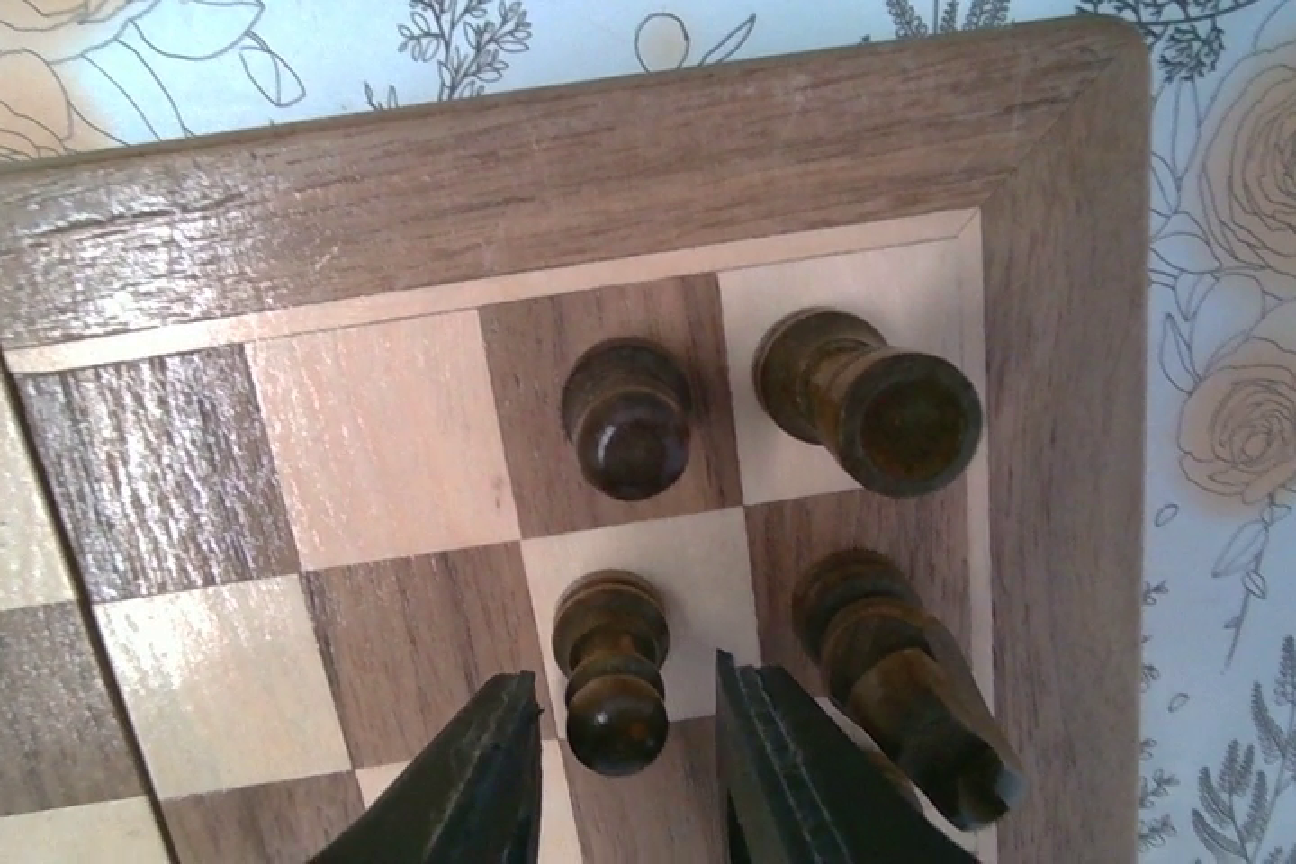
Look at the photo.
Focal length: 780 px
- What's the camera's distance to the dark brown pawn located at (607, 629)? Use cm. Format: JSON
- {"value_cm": 9.6}
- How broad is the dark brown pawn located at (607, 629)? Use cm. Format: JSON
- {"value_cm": 1.1}
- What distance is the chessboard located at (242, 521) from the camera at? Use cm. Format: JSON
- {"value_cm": 10.1}
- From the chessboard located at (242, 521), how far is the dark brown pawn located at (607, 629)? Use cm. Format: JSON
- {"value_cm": 5.0}
